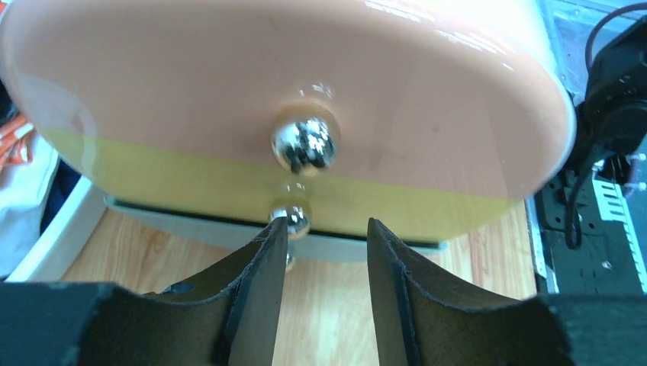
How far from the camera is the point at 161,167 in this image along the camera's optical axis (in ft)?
0.481

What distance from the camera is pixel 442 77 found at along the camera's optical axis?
0.090 metres

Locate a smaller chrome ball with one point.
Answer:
[294, 219]

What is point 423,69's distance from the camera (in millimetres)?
88

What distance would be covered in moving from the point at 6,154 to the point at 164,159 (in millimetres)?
158

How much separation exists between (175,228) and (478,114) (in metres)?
0.195

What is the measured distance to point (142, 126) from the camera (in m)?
0.121

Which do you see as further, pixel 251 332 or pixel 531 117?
pixel 531 117

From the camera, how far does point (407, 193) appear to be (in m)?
0.149

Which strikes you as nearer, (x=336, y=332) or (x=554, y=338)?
(x=554, y=338)

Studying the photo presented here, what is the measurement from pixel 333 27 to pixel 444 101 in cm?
4.0

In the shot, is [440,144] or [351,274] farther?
[351,274]

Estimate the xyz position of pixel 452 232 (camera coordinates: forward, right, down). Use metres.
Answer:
(0.193, 0.072, 0.027)

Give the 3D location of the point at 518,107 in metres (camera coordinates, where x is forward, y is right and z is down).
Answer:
(0.098, 0.057, -0.024)

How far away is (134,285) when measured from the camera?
26.5 centimetres

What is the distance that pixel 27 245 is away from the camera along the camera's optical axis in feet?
0.687

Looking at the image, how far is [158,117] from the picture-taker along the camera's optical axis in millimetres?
115
